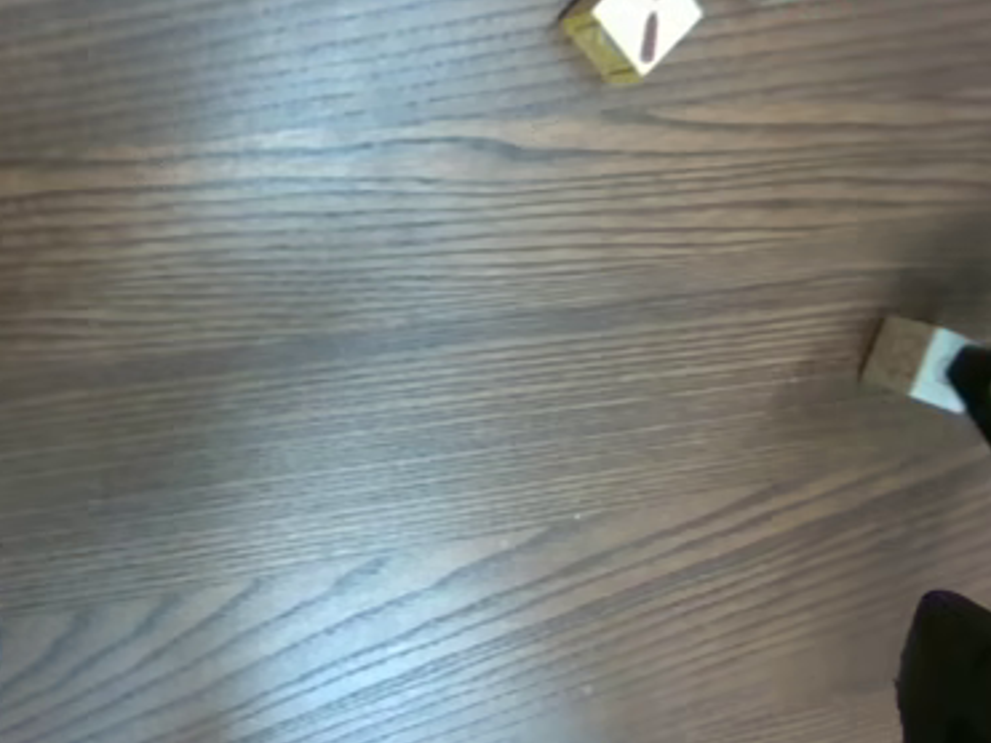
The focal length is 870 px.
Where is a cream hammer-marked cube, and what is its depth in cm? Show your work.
Pixel: (914, 351)
Edge pixels: (910, 398), (934, 327)
Size in pixels = sqrt((934 - 910)^2 + (398 - 327)^2) = 75 px
Physical size: about 3.0 cm
Distance from the camera = focal length * physical size / size in pixels = 870 * 3.0 / 75 = 34.8 cm
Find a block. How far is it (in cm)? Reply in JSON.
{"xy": [634, 12], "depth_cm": 29.1}
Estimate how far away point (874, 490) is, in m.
0.398
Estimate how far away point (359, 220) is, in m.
0.312
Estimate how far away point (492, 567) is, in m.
0.356
